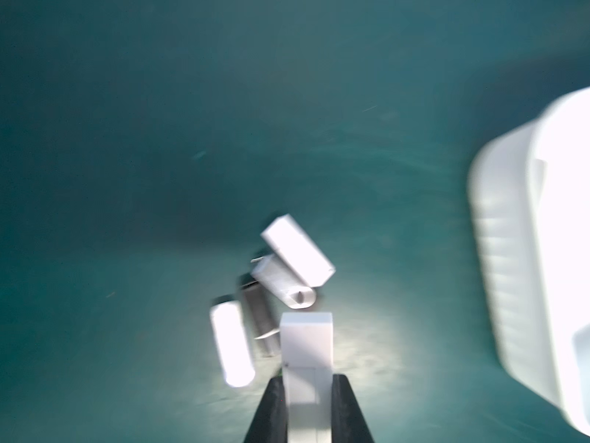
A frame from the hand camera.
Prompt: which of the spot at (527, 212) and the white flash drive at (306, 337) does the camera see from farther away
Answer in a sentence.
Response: Of the spot at (527, 212) and the white flash drive at (306, 337), the more remote from the camera is the spot at (527, 212).

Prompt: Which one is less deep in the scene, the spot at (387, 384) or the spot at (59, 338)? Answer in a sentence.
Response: Out of the spot at (387, 384) and the spot at (59, 338), closest to the camera is the spot at (59, 338).

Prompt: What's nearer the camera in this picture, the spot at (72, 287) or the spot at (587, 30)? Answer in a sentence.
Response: In the depth comparison of the spot at (72, 287) and the spot at (587, 30), the closer one is the spot at (72, 287).

